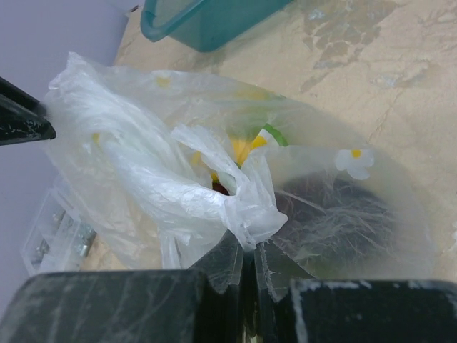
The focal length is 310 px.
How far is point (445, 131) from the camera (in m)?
0.221
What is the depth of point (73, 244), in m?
0.484
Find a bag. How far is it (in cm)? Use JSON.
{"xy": [188, 138], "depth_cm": 17.1}
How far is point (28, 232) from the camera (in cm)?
62.7
